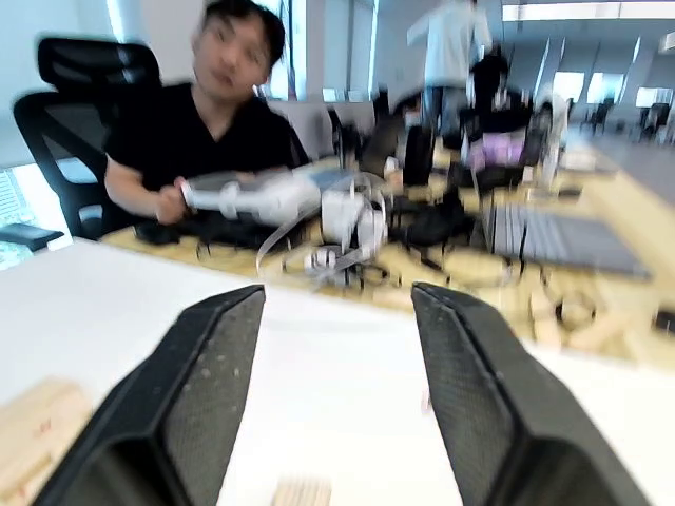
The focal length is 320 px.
From the lens, point (5,402) is about 12.3 inches away.
The distance from point (133,236) to point (133,80) is 28.4 inches.
From the look of it, point (133,236) is 26.2 inches from the camera.
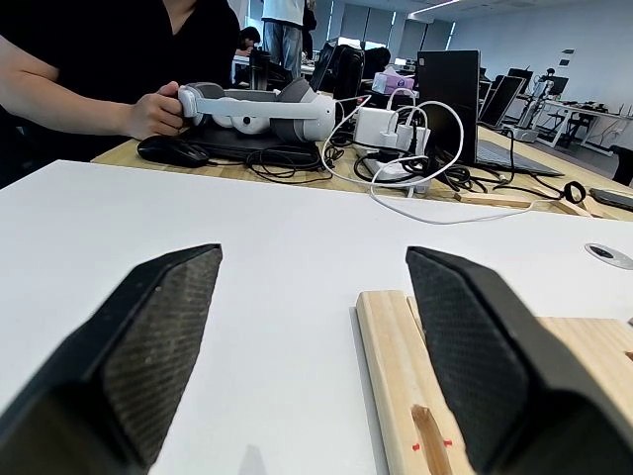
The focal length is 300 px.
From the lens, point (285,390) is about 7.3 inches away.
The distance from point (285,390) to point (173,105) is 21.5 inches.
From the look of it, point (342,398) is 7.3 inches from the camera.
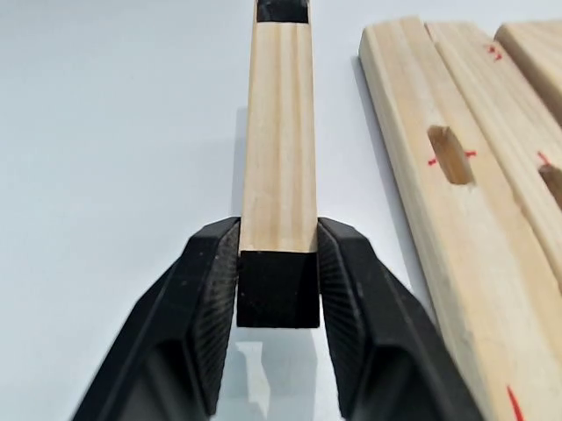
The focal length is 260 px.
From the lens, point (538,228) is about 4.2 inches away.
The distance from point (296,260) to point (285,388) is 2.2 inches.
From the look of it, point (286,178) is 4.0 inches from the camera.
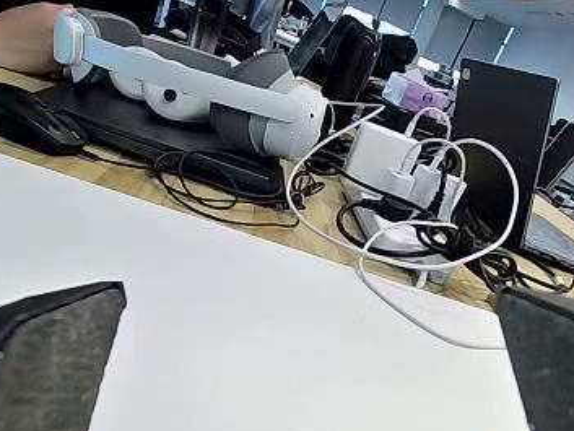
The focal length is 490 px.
From the lens, point (454,189) is about 22.5 inches away.
The distance from point (275,212) to point (210,225) is 4.3 inches.
From the look of it, point (51,80) is 24.4 inches from the camera.
